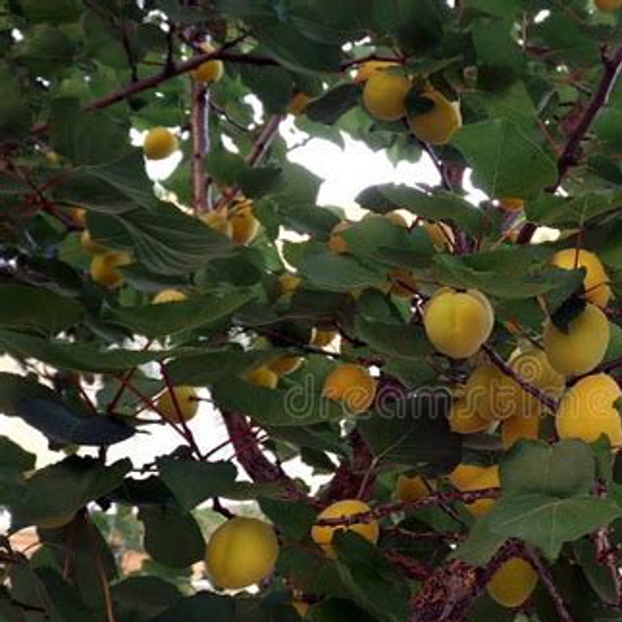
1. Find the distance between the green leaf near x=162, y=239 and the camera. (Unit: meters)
Around 0.928 metres.
